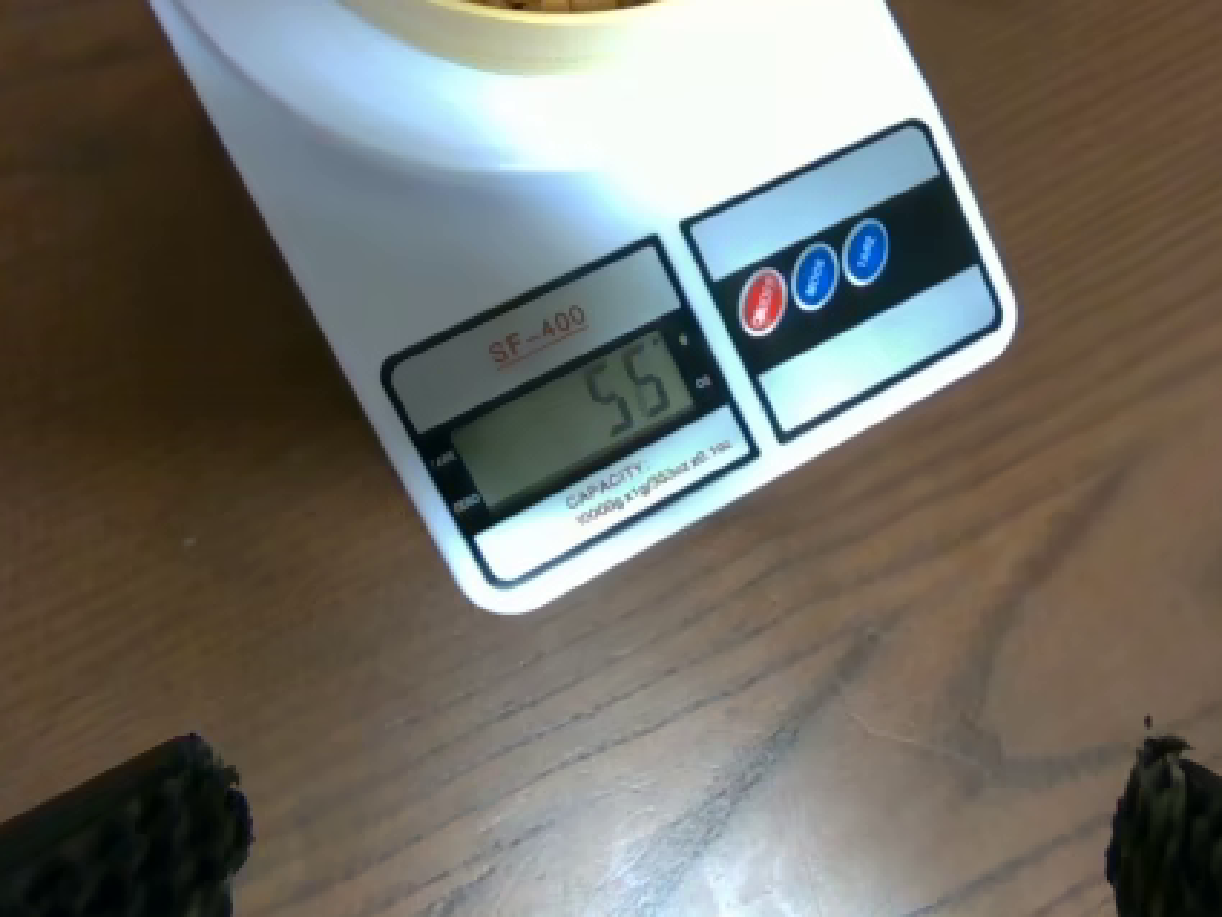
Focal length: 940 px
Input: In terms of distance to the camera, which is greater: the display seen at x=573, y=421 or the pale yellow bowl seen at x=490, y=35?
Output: The display.
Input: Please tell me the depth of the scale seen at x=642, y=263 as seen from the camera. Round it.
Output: 21 centimeters.
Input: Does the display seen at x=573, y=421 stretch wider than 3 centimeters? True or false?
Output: False.
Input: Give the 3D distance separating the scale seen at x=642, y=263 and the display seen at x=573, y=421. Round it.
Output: 4 centimeters.
